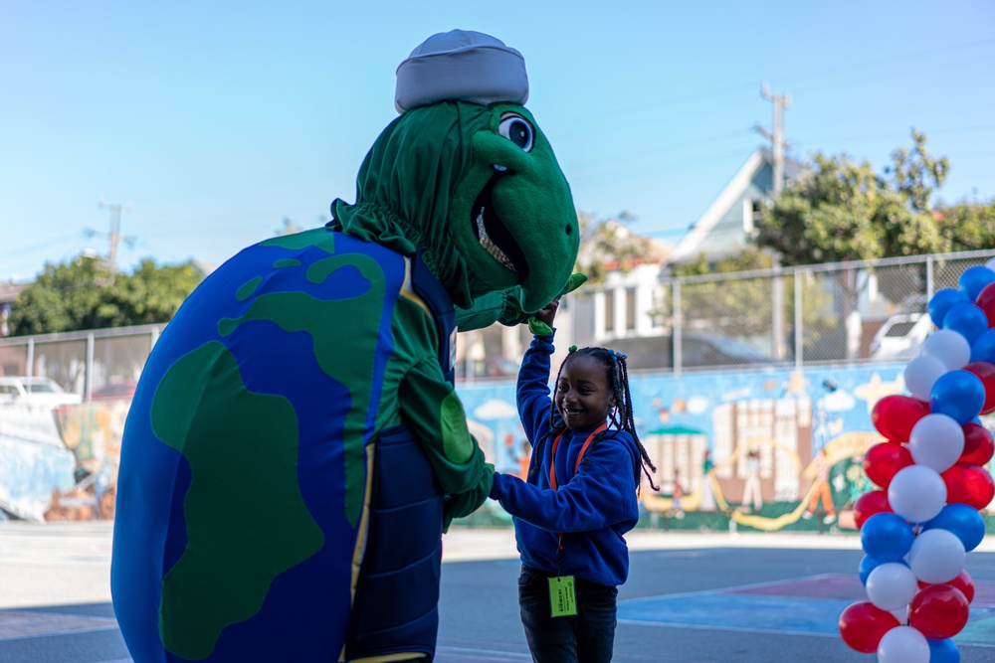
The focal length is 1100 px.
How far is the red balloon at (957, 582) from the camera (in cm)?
496.1
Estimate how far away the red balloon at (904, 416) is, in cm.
519.9
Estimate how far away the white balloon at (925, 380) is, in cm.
514.5
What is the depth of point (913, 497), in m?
4.906
